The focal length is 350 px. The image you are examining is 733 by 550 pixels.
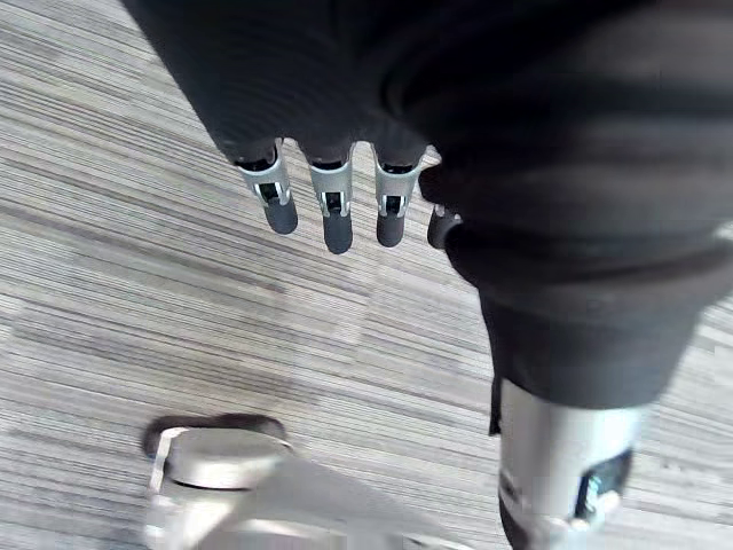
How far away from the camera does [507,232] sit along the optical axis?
0.201 feet

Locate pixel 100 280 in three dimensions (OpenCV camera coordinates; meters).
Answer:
(-0.396, -0.012, 0.493)

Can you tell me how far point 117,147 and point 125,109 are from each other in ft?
0.19

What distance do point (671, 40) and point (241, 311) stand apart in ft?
1.83

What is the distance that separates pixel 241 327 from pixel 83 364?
21.7 centimetres

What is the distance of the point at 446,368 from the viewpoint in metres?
0.62

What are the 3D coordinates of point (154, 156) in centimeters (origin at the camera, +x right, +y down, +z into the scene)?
(-33.1, -19.7, 51.2)

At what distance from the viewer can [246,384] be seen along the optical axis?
0.53 metres

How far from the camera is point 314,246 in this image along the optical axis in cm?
56.4

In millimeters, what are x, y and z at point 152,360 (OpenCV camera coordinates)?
(-328, 106, 506)

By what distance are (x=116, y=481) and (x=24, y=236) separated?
1.205 feet

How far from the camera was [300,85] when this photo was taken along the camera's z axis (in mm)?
77

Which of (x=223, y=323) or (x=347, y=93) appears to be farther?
(x=223, y=323)

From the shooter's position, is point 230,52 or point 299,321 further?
point 299,321

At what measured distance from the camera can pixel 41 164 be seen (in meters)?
0.48

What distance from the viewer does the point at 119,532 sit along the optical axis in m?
0.48

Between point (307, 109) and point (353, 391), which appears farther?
point (353, 391)

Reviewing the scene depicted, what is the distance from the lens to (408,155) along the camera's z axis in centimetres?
12.3

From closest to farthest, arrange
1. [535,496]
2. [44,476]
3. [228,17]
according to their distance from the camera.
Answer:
[228,17], [535,496], [44,476]

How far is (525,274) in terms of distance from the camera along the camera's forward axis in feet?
0.20

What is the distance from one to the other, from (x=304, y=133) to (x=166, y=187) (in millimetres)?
521

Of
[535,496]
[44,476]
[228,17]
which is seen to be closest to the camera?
[228,17]

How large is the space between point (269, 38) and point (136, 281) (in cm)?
55.1
